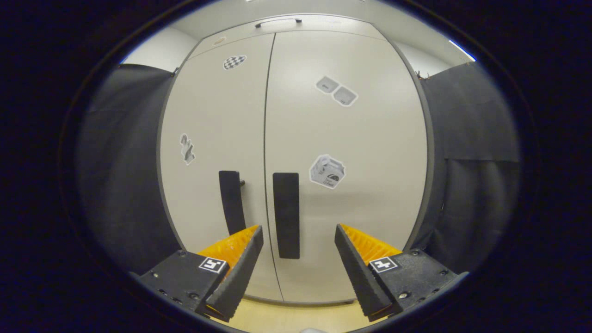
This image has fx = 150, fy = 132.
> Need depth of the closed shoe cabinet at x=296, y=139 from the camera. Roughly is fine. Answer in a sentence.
The closed shoe cabinet at x=296, y=139 has a depth from the camera of 19 centimeters.
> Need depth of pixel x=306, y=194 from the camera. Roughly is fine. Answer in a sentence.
Pixel x=306, y=194 has a depth from the camera of 20 centimeters.
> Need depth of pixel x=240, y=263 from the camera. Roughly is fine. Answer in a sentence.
Pixel x=240, y=263 has a depth from the camera of 8 centimeters.
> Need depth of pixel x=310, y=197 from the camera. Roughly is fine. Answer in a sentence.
Pixel x=310, y=197 has a depth from the camera of 20 centimeters.
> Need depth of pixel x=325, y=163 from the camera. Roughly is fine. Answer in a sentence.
Pixel x=325, y=163 has a depth from the camera of 19 centimeters.
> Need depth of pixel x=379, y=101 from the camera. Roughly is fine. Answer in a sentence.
Pixel x=379, y=101 has a depth from the camera of 17 centimeters.
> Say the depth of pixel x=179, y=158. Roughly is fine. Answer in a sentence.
The camera's distance to pixel x=179, y=158 comes out to 21 centimeters.
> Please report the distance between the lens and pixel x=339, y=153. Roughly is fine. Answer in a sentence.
The camera's distance to pixel x=339, y=153 comes out to 19 centimeters.
